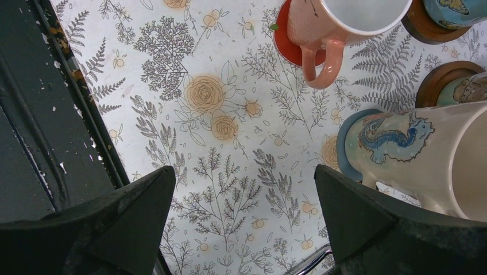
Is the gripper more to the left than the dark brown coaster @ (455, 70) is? Yes
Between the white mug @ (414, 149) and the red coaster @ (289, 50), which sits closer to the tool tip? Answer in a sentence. In the comparison of the white mug @ (414, 149) and the red coaster @ (289, 50), the gripper's nearest is the white mug.
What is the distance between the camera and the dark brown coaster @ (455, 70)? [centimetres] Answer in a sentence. In this image, the depth of the dark brown coaster @ (455, 70) is roughly 30.9 centimetres.
